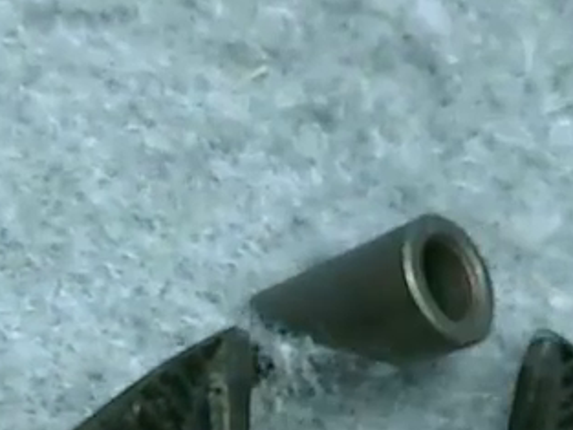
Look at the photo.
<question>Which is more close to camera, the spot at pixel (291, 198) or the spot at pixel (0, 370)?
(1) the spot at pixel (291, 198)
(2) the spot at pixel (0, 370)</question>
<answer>(1) the spot at pixel (291, 198)</answer>
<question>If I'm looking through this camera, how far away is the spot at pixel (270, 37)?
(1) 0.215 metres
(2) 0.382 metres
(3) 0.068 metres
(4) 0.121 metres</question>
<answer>(4) 0.121 metres</answer>
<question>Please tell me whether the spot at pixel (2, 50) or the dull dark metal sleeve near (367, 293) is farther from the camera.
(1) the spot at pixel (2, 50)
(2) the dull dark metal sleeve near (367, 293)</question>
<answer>(1) the spot at pixel (2, 50)</answer>
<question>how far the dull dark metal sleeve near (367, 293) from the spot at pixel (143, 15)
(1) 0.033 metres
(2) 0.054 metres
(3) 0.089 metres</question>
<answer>(2) 0.054 metres</answer>
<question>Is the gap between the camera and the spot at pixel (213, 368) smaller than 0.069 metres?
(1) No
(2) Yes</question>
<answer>(1) No</answer>
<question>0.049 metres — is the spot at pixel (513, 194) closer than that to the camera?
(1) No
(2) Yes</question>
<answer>(1) No</answer>
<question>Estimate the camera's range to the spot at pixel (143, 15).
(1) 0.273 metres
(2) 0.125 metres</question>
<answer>(2) 0.125 metres</answer>
